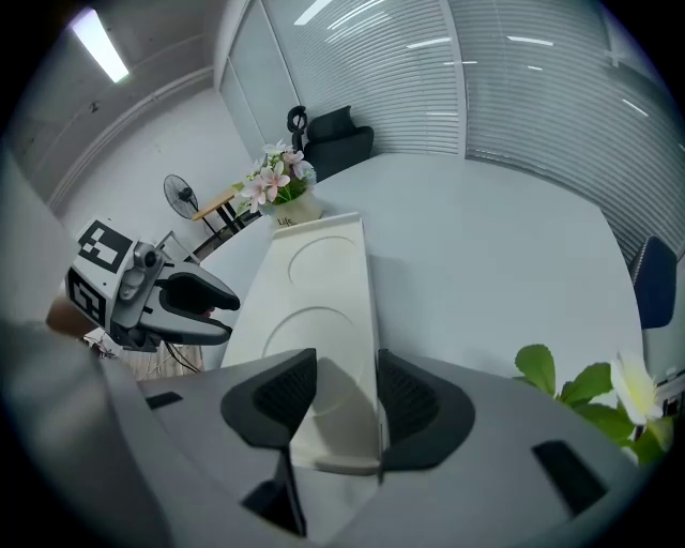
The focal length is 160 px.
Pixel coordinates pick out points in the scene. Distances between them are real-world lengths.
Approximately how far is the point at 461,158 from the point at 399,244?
2.006 feet

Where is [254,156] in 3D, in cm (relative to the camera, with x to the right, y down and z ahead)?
(-150.5, -188.3, 211.2)

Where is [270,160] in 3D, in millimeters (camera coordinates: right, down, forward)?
(-147, -217, 261)

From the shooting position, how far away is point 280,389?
2.41 inches

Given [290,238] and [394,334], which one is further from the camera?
[290,238]

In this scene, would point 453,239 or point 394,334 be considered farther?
point 453,239

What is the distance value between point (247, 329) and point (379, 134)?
3.228ft

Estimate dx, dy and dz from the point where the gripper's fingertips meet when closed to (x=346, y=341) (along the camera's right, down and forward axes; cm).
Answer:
(0.7, -0.3, 0.3)

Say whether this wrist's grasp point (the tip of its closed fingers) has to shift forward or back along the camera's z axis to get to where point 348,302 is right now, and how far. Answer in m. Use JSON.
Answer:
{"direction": "forward", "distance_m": 0.025}

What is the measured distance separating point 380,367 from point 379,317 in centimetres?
9.4

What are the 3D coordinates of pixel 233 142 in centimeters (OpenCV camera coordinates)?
(-192.3, -220.9, 199.8)

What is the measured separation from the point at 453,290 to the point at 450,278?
0.063 feet

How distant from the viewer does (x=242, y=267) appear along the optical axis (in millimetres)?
349

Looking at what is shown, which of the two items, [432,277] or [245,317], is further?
[432,277]

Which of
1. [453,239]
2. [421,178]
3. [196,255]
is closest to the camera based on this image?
[453,239]

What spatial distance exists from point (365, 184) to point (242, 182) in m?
0.355

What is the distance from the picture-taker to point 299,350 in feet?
0.331

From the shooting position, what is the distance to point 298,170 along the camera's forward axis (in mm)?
283

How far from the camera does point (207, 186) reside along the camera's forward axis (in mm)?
2098

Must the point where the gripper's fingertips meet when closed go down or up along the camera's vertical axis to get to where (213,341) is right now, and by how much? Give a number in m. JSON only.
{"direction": "down", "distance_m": 0.024}

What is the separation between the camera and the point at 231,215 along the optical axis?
180.0 centimetres

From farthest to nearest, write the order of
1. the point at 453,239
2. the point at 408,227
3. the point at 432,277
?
the point at 408,227 → the point at 453,239 → the point at 432,277

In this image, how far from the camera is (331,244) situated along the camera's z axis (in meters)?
0.191

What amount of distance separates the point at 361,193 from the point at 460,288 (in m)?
0.375

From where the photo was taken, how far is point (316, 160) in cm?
89.0

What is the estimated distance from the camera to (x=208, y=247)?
2492mm

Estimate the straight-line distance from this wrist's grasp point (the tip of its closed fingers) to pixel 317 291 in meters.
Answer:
0.057
